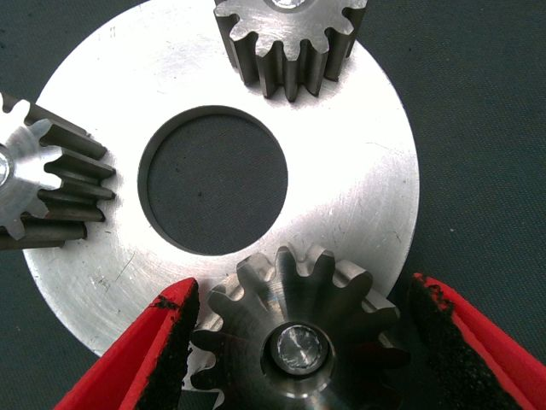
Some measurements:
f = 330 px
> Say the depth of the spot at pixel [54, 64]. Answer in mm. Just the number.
120
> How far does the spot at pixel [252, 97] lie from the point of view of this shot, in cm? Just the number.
10.9
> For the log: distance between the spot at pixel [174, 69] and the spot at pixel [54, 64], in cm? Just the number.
4.9
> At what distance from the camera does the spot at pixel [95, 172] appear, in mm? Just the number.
101
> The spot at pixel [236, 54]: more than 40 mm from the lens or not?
Yes
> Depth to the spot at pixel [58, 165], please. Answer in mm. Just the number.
86
